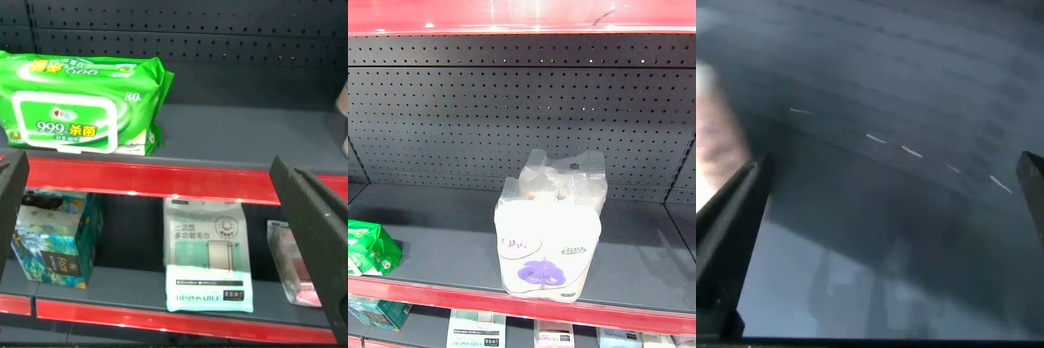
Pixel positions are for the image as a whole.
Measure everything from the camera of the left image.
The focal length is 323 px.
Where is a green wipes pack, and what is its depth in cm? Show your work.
Pixel: (76, 102)
Opposite edges: (68, 151), (73, 56)
Size in pixels = √((73 − 68)² + (151 − 56)²) = 95 px
True size ≈ 10.4 cm
Depth = focal length × true size ÷ size in pixels = 323 × 10.4 ÷ 95 = 35.4 cm
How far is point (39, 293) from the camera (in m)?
0.646
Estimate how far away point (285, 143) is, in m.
0.413
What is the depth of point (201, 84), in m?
0.528
